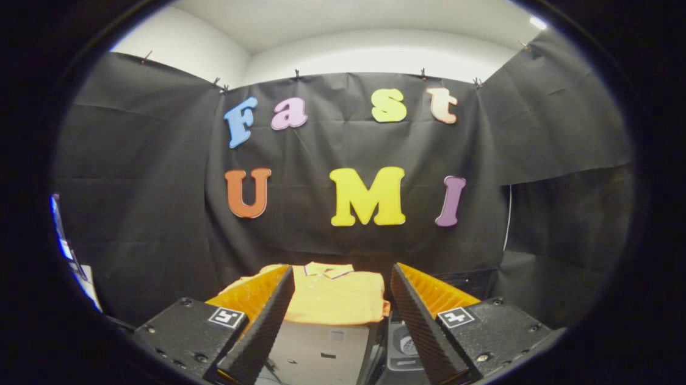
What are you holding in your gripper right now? Nothing, the jaws are open and empty.
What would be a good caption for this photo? A robot gripper faces a folded yellow-orange shirt in front of a black backdrop with colorful letters.
Does the camera see the folded yellow polo shirt at (334, 295) from a shorter distance than pixel (367, 71)? Answer yes or no. Yes
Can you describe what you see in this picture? Through a fisheye view, two gripper jaws point toward a folded yellow-orange collared shirt lying on a grey surface, with black cloth behind it bearing colorful letters that spell "Fast UMI".
Please tell me the depth of pixel (293, 131) as seen from the camera. [cm] No need to be exact. Tell me briefly. Depth: 102 cm.
